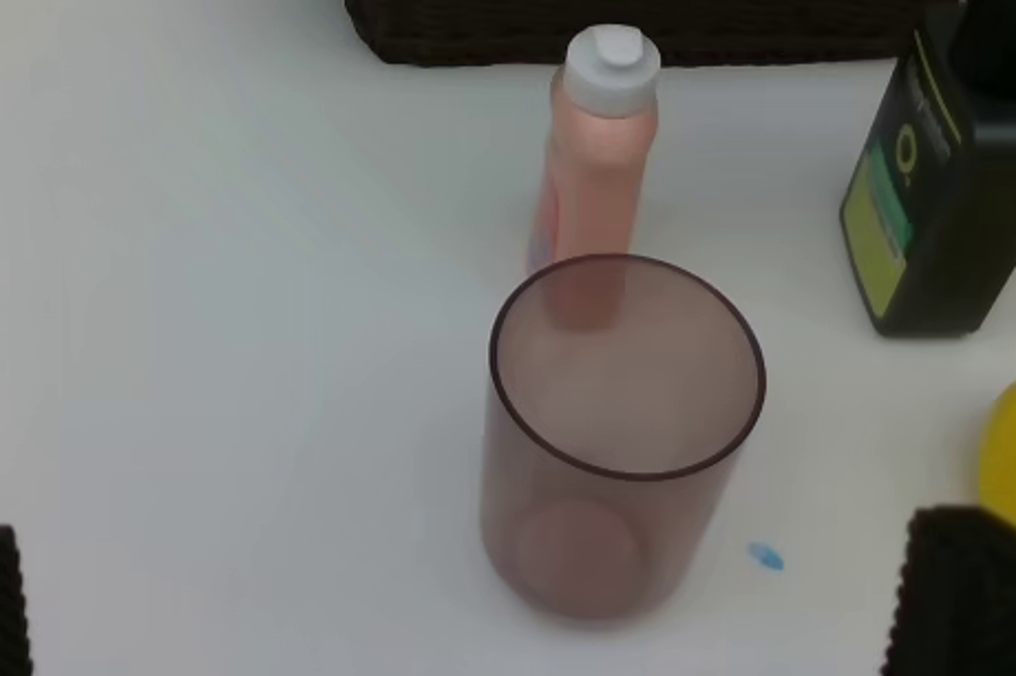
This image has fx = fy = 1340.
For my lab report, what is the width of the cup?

The span of the cup from edge to edge is 65 mm.

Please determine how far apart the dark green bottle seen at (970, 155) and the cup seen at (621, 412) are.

distance from the dark green bottle seen at (970, 155) to the cup seen at (621, 412) is roughly 129 mm

